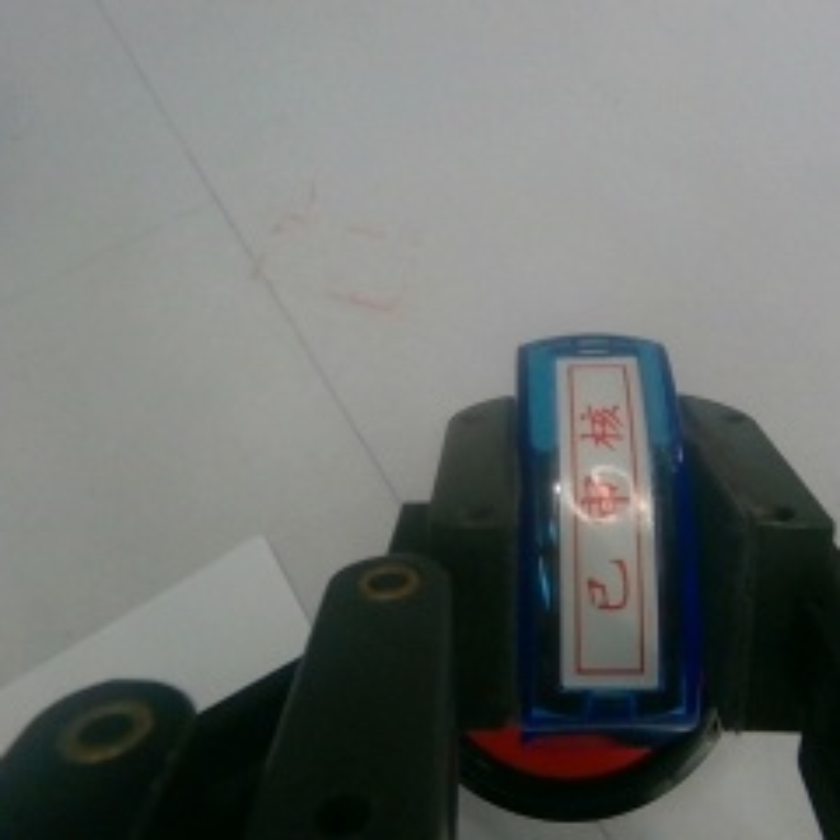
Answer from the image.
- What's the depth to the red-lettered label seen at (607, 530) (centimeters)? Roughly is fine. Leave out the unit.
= 8
